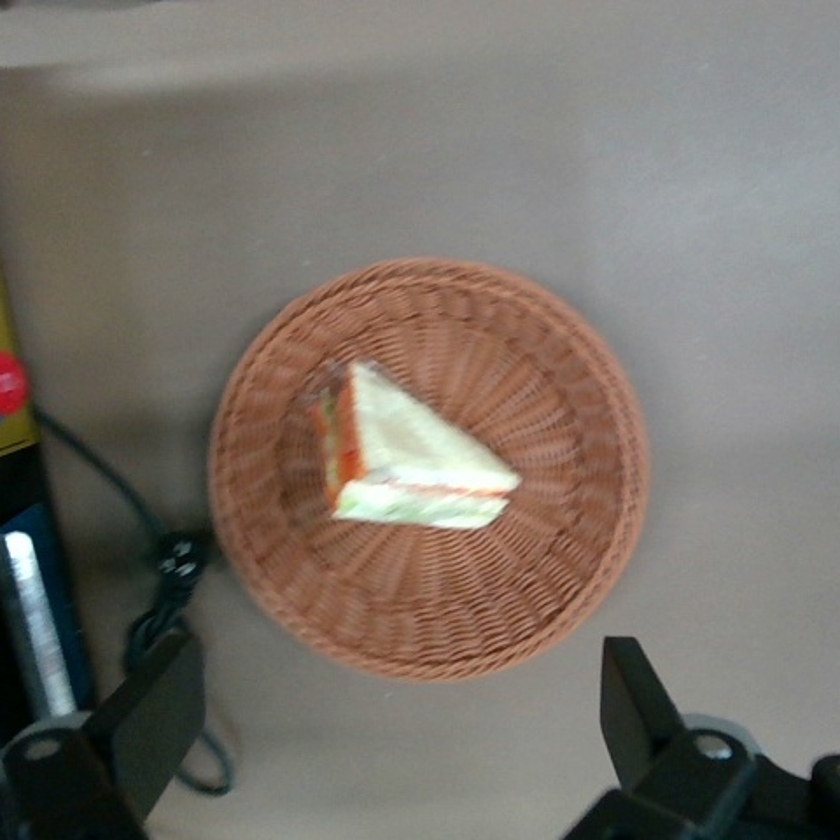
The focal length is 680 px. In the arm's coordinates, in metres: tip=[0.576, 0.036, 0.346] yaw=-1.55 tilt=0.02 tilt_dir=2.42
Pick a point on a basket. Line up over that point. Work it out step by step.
Basket: pixel (427, 622)
Where the gripper would land: (442, 430)
Error right in the image ≈ -0.015 m
Error up in the image ≈ -0.155 m
Image right, in the arm's axes = (cos(yaw), sin(yaw)) = (cos(-1.55), sin(-1.55)) = (0.021, -1.000)
Image up, in the arm's axes = (-sin(yaw), cos(yaw)) = (1.000, 0.021)
Move = error right * image right + error up * image up = -0.015 * (0.021, -1.000) + (-0.155) * (1.000, 0.021) = (-0.155, 0.012) m
New position = tip + move = (0.576, 0.036) + (-0.155, 0.012) = (0.421, 0.048) m
Distance to move = sqrt((-0.155)^2 + 0.012^2) = 0.155 m
Lined up to begin with (within 0.02 m)? 0.155 >= 0.02, so no
